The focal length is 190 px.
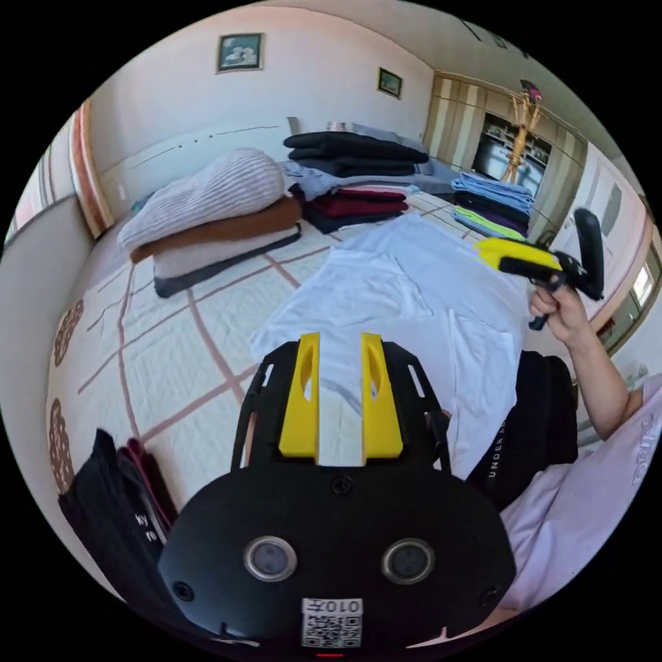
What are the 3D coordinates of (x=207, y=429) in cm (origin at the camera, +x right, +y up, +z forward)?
(-19.9, -14.6, 24.9)

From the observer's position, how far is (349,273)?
466 mm

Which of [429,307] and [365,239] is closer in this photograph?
[429,307]

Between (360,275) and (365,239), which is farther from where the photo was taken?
(365,239)

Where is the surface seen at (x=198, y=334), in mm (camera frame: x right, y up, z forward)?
(-280, 8, 348)

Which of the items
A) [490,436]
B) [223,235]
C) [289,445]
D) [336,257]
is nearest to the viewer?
[289,445]

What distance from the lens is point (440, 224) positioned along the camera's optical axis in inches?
30.24

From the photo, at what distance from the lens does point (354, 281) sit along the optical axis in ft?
1.471

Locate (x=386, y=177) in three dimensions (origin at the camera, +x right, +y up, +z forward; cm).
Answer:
(18.1, 53.5, 49.8)

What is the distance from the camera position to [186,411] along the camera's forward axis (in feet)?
0.858

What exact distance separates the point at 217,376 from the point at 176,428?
12.1 cm

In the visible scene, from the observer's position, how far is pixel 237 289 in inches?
16.57

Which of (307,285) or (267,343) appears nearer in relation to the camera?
(267,343)

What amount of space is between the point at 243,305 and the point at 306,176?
47.5 centimetres

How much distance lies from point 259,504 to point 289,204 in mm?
594

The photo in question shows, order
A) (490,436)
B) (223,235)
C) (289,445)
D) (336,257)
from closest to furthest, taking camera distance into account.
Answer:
(289,445) < (490,436) < (223,235) < (336,257)

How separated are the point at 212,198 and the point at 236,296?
23.2cm

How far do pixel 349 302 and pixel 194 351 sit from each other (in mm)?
339

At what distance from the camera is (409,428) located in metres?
0.067

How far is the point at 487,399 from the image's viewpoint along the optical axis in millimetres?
296

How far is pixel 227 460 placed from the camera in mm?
226

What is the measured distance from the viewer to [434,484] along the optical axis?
1.74 inches

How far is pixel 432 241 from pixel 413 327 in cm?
48.6
